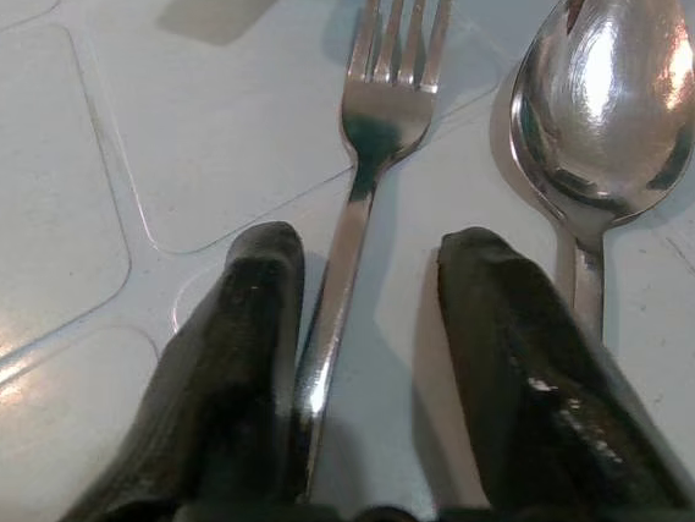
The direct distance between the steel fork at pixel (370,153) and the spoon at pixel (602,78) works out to 2 inches.
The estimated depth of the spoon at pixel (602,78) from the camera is 4 inches.
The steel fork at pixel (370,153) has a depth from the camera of 5 inches.
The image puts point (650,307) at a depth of 4 inches.
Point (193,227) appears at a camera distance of 5 inches.
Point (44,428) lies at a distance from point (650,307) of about 5 inches.
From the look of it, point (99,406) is 4 inches from the camera.
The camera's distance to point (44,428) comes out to 4 inches.
